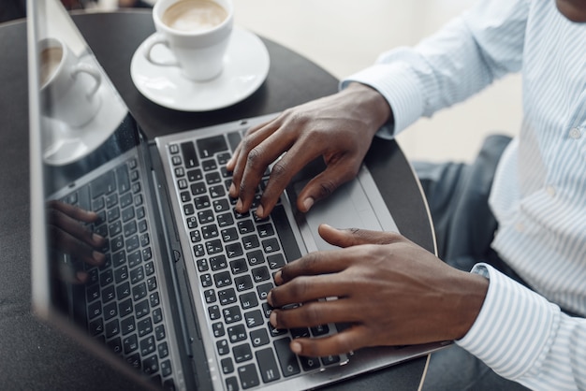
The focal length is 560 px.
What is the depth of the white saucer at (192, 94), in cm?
89.0
